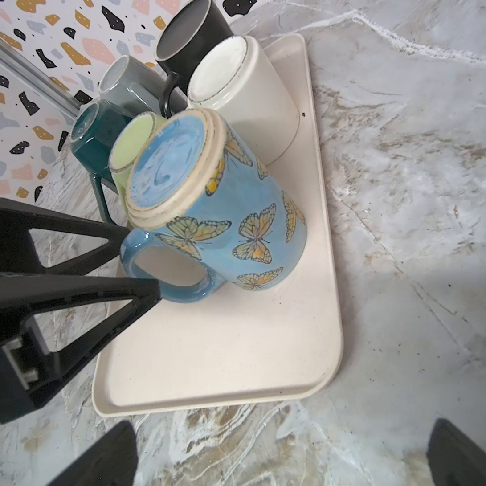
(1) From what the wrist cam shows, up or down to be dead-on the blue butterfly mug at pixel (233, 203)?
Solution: up
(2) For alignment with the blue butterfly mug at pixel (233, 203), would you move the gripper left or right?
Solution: left
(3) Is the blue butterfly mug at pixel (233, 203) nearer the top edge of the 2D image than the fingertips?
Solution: yes
